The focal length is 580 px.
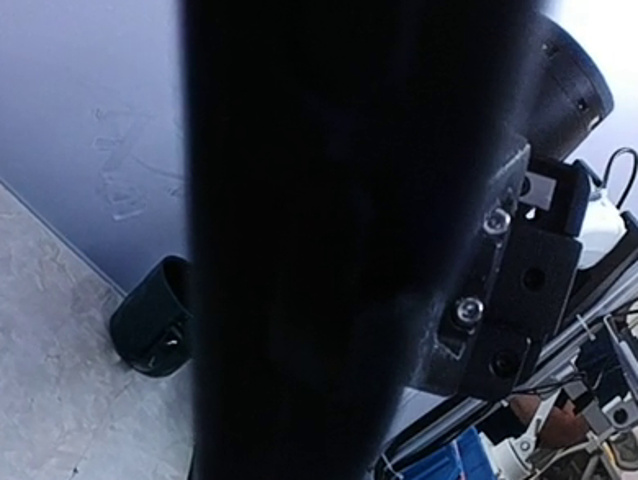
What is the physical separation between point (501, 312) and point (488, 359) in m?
0.013

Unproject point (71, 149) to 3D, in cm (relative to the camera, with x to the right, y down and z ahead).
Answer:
(-27.5, -10.5, 60.3)

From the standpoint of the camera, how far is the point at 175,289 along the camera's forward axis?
517 mm

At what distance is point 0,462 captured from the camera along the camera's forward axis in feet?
1.021

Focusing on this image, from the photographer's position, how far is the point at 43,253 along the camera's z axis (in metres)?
0.513

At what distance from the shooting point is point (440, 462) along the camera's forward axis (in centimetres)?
72.9

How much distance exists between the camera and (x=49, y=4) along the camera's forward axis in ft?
1.788

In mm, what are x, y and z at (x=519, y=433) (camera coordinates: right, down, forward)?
(491, 451, 1285)

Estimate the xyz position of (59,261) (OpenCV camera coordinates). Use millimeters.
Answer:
(-252, 18, 524)

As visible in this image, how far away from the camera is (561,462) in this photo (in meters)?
2.482

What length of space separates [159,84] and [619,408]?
0.773 m

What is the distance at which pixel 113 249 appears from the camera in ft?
2.114

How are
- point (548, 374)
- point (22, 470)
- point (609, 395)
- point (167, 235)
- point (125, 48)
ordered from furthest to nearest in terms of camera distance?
point (609, 395)
point (548, 374)
point (167, 235)
point (125, 48)
point (22, 470)

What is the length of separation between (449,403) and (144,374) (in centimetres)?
42.0

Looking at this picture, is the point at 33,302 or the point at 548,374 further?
the point at 548,374

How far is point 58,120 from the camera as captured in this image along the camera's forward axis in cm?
59.0

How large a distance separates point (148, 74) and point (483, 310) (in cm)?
53.0

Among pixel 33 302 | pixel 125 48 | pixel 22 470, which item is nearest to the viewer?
pixel 22 470

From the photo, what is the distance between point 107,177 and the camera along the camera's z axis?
2.022ft

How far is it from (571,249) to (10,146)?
0.628m

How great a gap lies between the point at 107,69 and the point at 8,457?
41.6 centimetres

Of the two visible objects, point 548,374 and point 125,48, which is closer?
point 125,48
